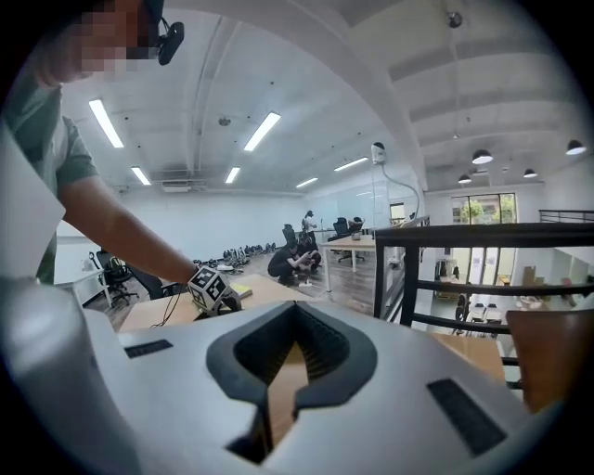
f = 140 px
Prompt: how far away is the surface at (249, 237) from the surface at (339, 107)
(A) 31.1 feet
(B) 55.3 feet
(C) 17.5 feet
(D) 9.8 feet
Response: (C) 17.5 feet

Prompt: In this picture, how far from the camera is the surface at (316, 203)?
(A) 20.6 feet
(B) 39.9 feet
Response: (A) 20.6 feet

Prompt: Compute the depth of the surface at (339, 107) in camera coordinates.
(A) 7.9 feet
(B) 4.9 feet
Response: (A) 7.9 feet

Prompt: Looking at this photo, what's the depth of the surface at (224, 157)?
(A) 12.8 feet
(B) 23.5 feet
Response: (A) 12.8 feet

